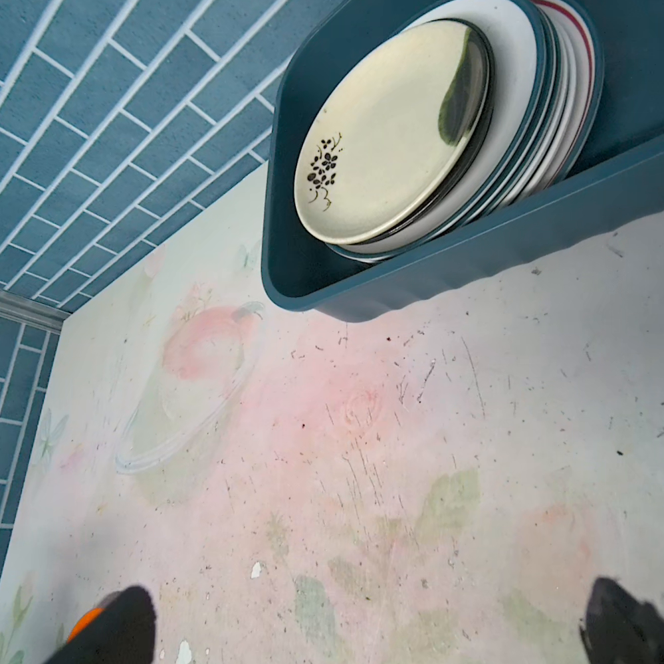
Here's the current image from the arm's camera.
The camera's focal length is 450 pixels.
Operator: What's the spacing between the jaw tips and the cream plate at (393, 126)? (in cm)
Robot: About 29.1 centimetres straight-line.
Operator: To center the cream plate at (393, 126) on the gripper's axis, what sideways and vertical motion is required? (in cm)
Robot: It's 2.7 centimetres to the right and 7.6 centimetres up.
